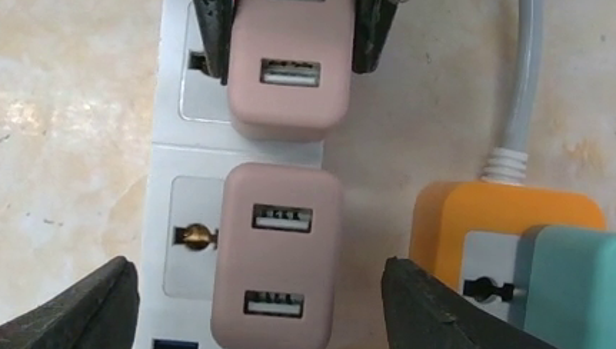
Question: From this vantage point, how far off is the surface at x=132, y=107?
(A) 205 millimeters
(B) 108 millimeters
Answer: (A)

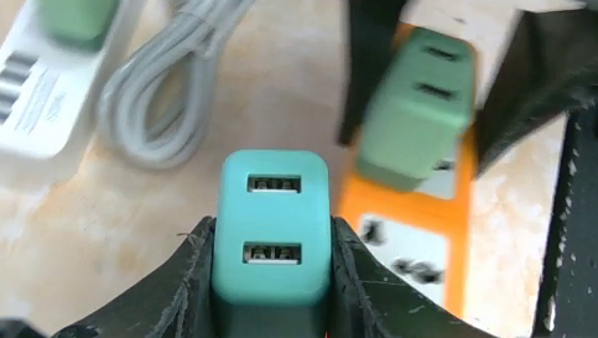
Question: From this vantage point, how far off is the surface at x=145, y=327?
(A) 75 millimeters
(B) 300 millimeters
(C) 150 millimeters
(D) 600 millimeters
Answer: (A)

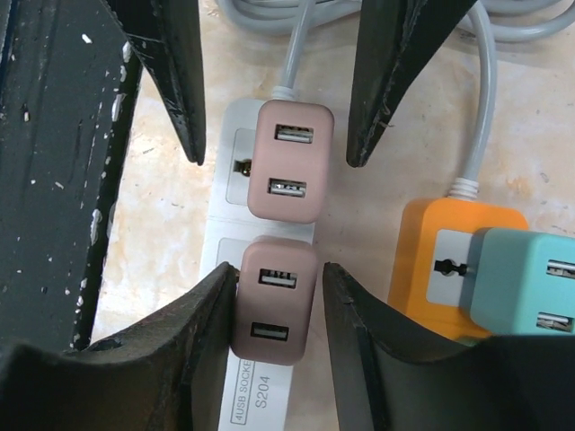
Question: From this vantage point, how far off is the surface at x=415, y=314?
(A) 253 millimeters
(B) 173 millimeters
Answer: (B)

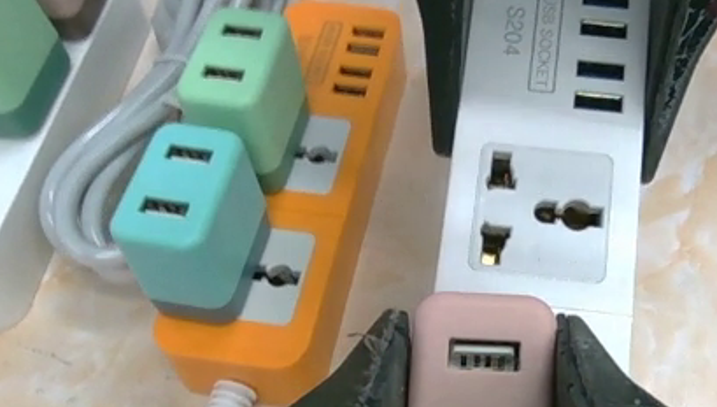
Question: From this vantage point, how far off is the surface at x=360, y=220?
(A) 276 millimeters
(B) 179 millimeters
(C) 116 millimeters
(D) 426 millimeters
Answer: (A)

